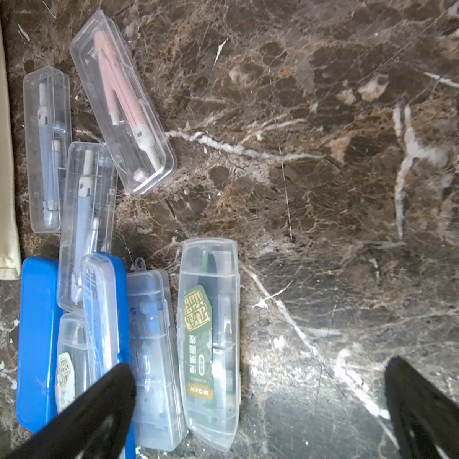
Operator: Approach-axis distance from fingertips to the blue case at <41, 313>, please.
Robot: around 0.117 m
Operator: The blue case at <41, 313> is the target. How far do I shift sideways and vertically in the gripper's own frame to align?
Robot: left 0.203 m; down 0.085 m
